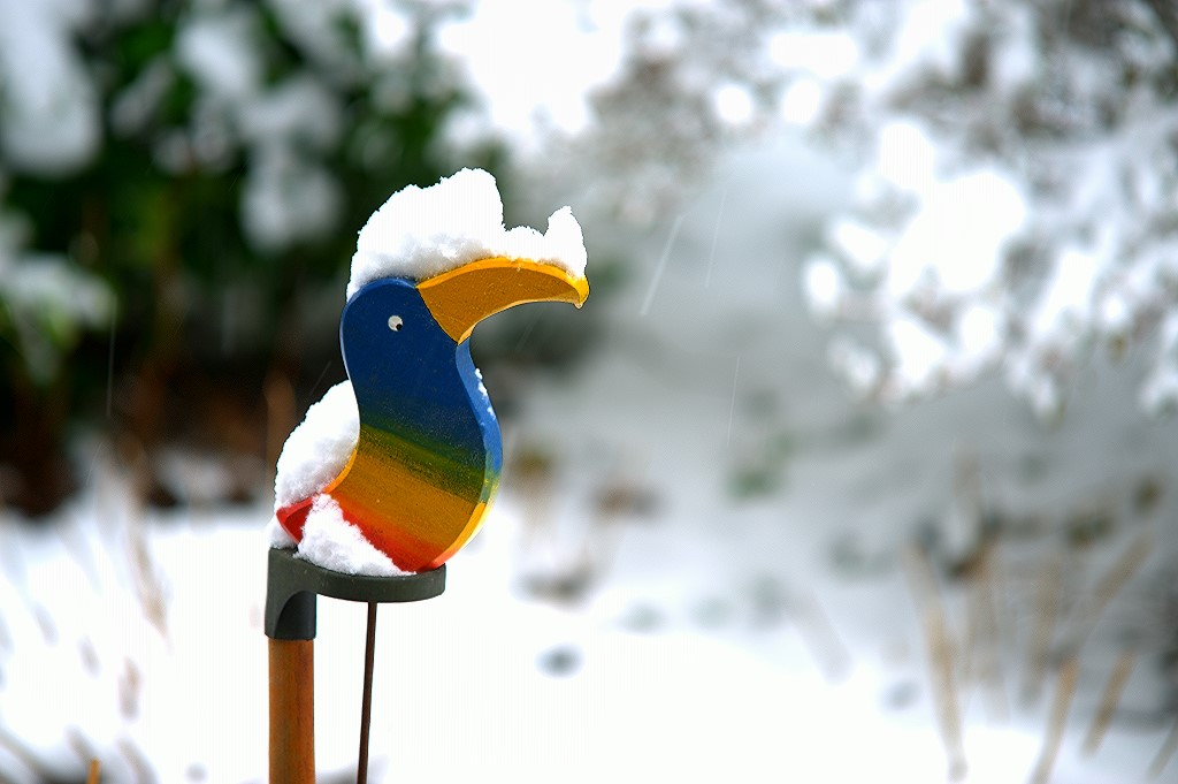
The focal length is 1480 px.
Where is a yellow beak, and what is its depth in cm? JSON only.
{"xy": [495, 290], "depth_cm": 81.8}
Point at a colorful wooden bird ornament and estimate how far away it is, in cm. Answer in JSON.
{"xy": [425, 406], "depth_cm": 84.0}
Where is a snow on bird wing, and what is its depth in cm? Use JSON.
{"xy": [318, 447], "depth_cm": 88.6}
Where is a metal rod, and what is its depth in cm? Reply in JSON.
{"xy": [368, 695], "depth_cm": 89.0}
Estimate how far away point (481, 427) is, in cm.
83.6
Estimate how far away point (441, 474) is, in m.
0.841
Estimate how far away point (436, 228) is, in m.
0.822
